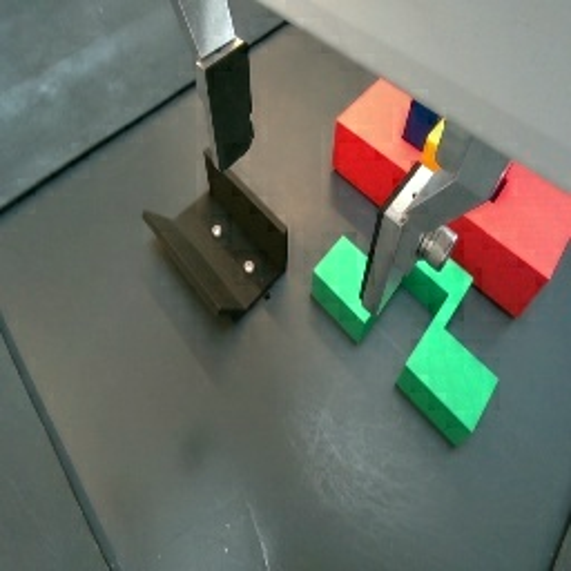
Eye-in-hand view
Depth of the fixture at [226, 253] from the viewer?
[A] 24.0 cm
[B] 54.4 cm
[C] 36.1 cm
[C]
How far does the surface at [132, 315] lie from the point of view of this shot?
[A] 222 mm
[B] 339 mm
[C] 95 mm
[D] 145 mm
[B]
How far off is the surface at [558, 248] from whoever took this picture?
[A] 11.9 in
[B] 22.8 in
[A]
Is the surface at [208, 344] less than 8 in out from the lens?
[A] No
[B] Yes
[A]
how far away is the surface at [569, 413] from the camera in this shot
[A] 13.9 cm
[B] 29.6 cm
[B]
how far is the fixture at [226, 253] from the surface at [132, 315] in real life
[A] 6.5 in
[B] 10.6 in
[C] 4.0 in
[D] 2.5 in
[C]
